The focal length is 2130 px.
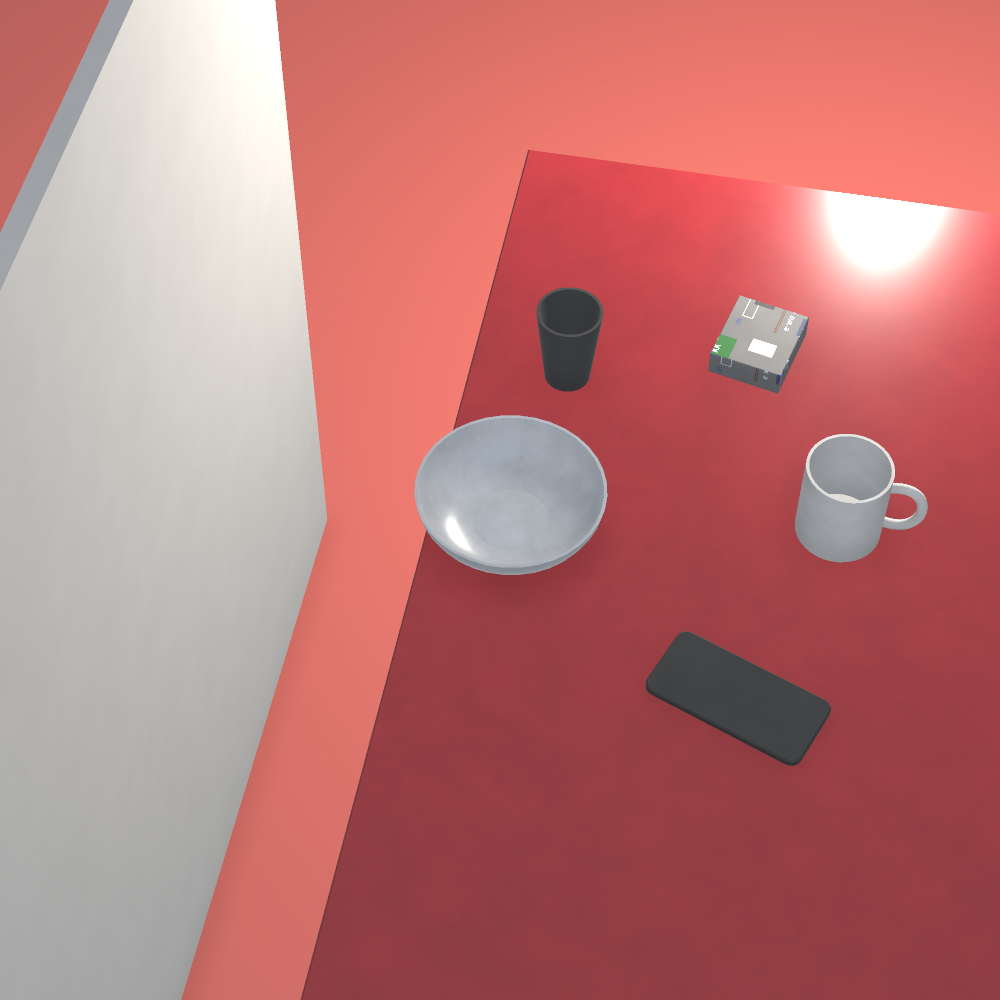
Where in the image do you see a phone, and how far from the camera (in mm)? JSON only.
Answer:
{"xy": [738, 698], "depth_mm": 1918}

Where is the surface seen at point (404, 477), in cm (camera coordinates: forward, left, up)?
(305.6, 13.7, 3.2)

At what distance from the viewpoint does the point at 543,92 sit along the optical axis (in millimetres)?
3553

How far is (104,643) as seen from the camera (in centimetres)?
201.9

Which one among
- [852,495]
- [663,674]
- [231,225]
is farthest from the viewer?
[231,225]

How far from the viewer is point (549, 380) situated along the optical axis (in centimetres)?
214.6

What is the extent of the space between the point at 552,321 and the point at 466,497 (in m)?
0.207

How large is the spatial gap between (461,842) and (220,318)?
695 mm

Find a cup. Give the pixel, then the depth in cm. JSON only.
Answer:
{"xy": [568, 336], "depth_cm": 206.8}

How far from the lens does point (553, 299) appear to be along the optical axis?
2.109m

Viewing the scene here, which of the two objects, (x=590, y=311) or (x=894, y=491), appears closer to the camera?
(x=894, y=491)

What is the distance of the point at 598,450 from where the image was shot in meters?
2.102

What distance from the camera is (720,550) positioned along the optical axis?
2.028 metres

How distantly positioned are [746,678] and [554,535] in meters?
0.236

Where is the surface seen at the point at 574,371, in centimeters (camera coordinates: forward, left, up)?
(211.9, -7.4, 12.8)

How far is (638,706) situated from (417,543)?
1.097 meters

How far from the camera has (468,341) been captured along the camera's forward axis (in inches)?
126.57

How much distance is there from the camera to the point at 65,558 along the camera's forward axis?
73.27 inches

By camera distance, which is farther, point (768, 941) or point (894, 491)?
point (894, 491)
